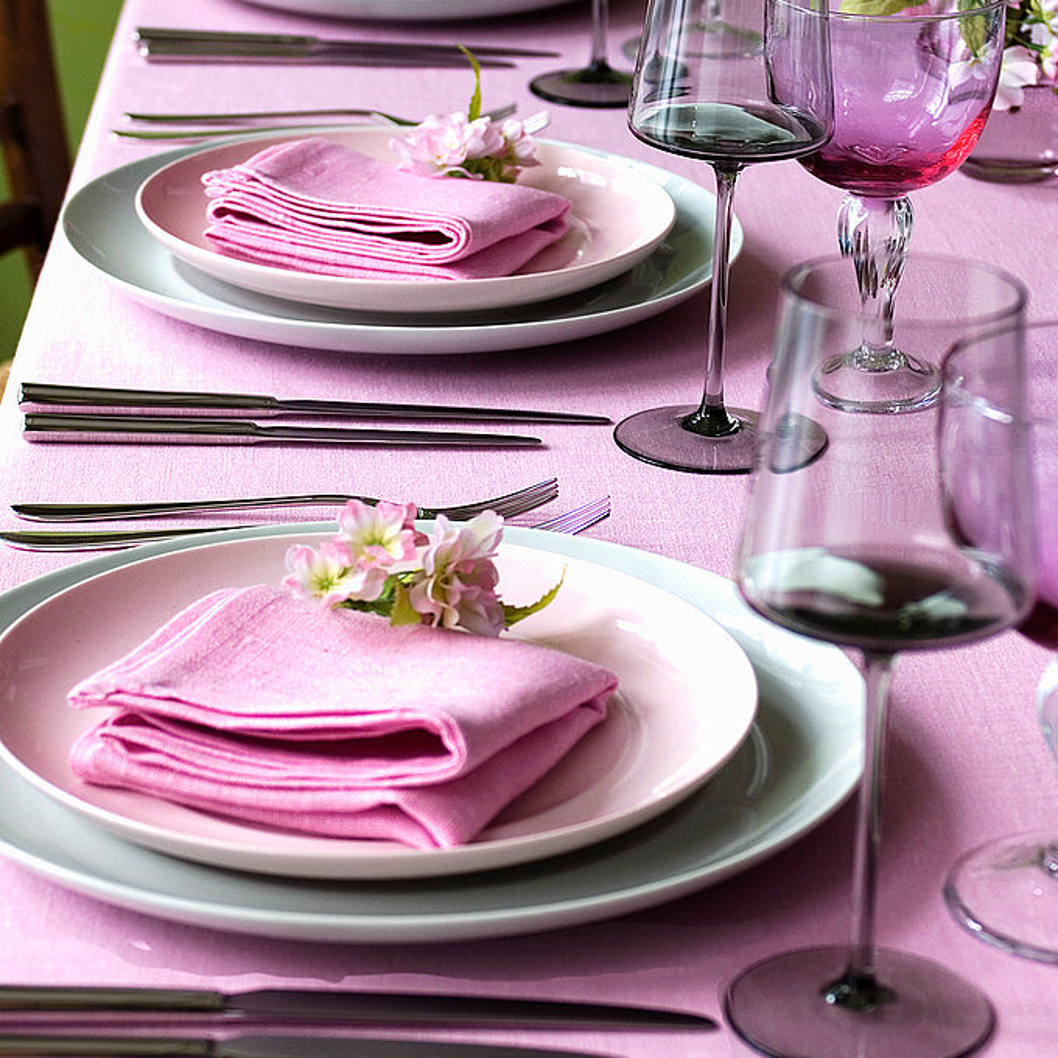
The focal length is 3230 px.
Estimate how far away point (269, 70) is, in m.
1.608
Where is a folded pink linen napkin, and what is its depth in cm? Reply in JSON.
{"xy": [336, 719], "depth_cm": 93.1}
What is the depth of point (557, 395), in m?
1.238
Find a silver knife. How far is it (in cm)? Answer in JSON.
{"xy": [265, 405], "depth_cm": 120.1}
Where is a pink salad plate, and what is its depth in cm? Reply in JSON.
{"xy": [557, 271], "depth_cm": 127.1}
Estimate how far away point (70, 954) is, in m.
0.909
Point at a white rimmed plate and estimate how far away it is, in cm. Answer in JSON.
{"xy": [397, 336], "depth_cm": 123.2}
